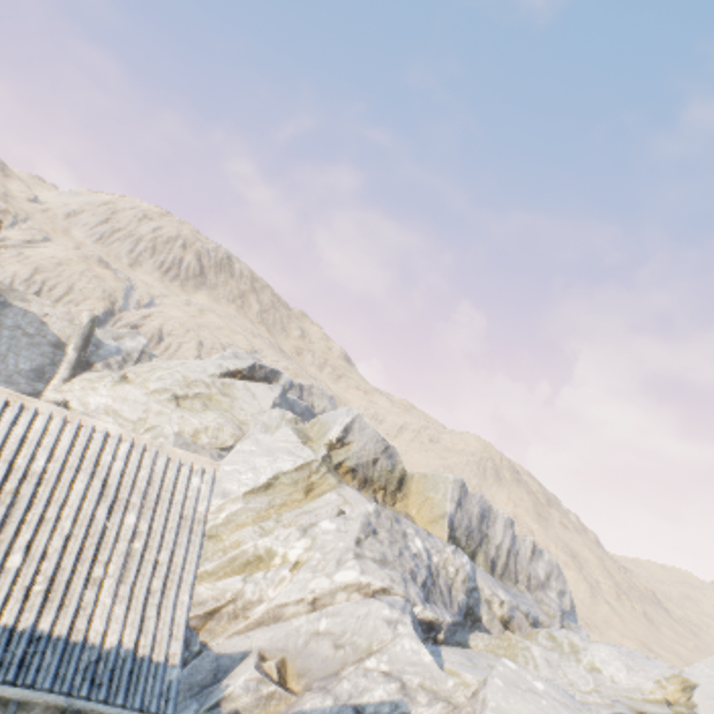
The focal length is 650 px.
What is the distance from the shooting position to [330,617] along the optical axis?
18565 millimetres

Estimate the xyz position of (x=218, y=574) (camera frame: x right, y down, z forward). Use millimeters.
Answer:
(-4854, 7862, 22816)

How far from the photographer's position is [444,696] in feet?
48.7

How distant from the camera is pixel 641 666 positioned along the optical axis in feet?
68.9

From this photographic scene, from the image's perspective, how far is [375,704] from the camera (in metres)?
14.7

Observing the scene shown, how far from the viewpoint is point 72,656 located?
7.19 m

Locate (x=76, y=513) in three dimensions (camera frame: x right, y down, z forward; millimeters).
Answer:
(-3612, 2086, 8504)

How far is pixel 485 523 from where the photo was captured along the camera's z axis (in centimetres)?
3381

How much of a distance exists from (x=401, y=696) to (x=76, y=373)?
32898 millimetres

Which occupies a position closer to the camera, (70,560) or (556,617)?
(70,560)

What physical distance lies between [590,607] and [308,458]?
4462 centimetres

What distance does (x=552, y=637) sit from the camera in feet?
79.6

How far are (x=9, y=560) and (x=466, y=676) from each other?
1447cm

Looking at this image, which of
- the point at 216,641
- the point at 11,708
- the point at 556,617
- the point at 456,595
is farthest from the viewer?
the point at 556,617

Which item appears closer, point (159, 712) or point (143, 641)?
point (159, 712)

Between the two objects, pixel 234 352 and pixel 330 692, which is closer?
pixel 330 692

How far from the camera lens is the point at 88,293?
256ft

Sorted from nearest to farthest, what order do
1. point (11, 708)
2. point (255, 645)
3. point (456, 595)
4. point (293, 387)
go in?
point (11, 708) → point (255, 645) → point (456, 595) → point (293, 387)

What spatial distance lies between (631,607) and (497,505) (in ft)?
60.7

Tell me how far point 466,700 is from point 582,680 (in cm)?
632

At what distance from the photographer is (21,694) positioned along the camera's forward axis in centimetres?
677

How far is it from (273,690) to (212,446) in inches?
862

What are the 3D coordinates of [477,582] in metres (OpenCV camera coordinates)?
(5.39, 10.17, 27.87)
